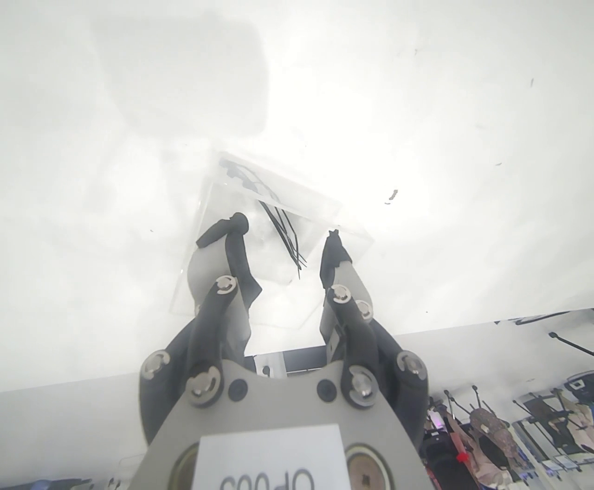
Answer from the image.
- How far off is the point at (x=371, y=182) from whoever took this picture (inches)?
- 6 inches
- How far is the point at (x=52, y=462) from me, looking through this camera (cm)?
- 238 centimetres
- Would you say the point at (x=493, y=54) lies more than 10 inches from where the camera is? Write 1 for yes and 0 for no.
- 0
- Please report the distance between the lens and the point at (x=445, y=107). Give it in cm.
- 12 centimetres
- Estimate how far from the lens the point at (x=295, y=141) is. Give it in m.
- 0.12 metres
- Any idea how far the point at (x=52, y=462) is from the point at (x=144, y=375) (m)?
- 4.30 metres
